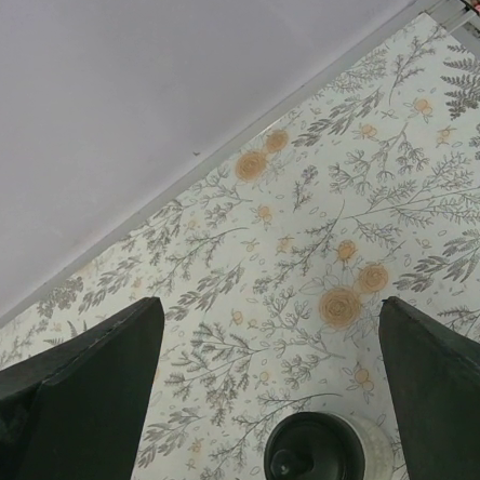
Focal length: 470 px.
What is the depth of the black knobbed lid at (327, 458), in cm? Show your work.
Physical size ≈ 6.3 cm
Endpoints: (265, 458), (363, 458)
Size in pixels = 363 - 265 = 98 px
Distance from the camera = focal length × physical size / size in pixels = 470 × 6.3 / 98 = 30.2 cm
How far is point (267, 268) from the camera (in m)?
0.483
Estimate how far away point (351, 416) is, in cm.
39.6
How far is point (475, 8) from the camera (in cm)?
50.6
